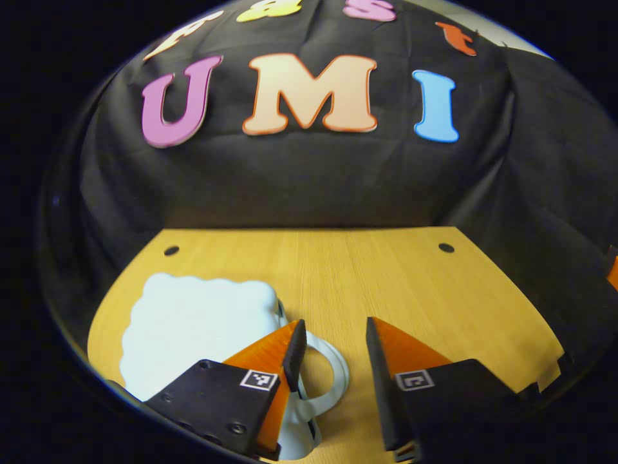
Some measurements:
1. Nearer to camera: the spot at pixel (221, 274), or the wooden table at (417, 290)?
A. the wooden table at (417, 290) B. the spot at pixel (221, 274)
A. the wooden table at (417, 290)
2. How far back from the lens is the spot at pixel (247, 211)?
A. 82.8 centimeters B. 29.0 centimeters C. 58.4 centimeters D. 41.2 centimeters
C. 58.4 centimeters
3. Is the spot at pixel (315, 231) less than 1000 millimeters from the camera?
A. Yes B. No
A. Yes
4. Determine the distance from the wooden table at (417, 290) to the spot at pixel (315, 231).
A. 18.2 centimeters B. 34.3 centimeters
B. 34.3 centimeters
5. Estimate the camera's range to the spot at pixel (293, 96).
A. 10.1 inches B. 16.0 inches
B. 16.0 inches
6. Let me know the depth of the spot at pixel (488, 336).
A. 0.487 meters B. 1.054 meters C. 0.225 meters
C. 0.225 meters
